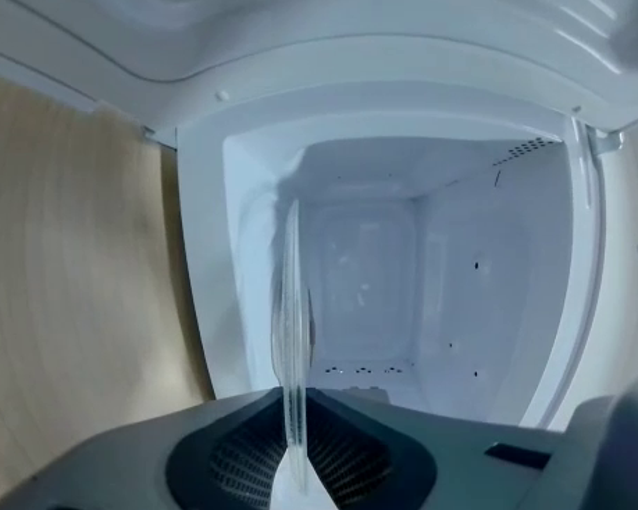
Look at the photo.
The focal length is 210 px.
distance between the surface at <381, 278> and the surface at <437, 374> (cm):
17
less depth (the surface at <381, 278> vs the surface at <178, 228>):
surface at <178, 228>
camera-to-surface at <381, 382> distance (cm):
29
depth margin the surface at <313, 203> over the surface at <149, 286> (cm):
23
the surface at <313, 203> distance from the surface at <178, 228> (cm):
23
